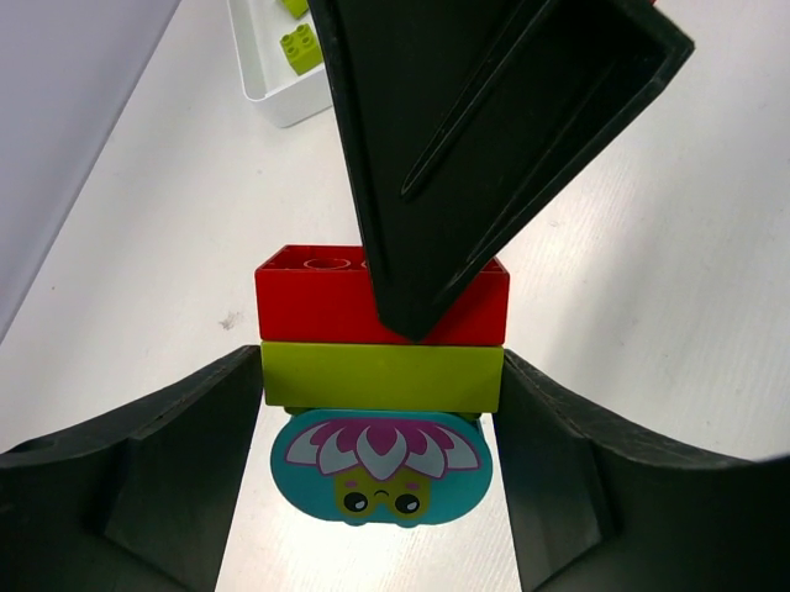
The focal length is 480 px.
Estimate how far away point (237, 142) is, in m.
0.458
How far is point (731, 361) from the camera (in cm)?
28.6
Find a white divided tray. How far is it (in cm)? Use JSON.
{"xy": [289, 98], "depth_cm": 40.9}
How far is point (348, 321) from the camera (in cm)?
12.3
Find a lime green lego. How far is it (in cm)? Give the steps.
Position in the image: (305, 375)
Edge pixels: (265, 374), (500, 380)
Span in pixels = sqrt((500 - 265)**2 + (380 - 374)**2) = 235 px
Real span ~ 6.3 cm
Depth = focal length * real span / span in pixels = 480 * 6.3 / 235 = 12.9 cm
